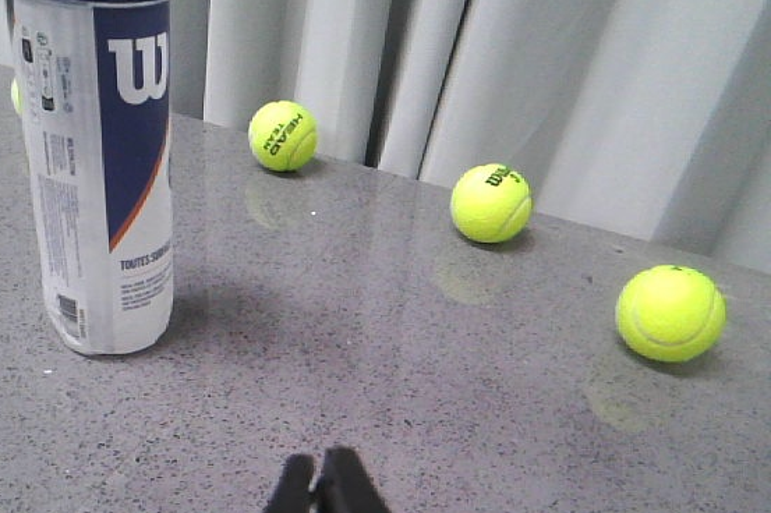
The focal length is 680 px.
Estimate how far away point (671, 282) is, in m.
0.451
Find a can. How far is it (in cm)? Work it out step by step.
Pixel: (91, 56)
Edges: (31, 176), (168, 174)
Size in the image = √((168 − 31)² + (176 − 174)²) = 137 px
Real size ≈ 6.7 cm
Depth = focal length × real size ÷ size in the image = 680 × 6.7 ÷ 137 = 33.3 cm
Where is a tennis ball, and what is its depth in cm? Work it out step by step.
Pixel: (669, 307)
Edges: (671, 265), (671, 361)
Size in the image = 361 − 265 = 96 px
Real size ≈ 6.4 cm
Depth = focal length × real size ÷ size in the image = 680 × 6.4 ÷ 96 = 45.3 cm
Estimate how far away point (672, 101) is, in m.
0.594
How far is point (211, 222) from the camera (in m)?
0.571
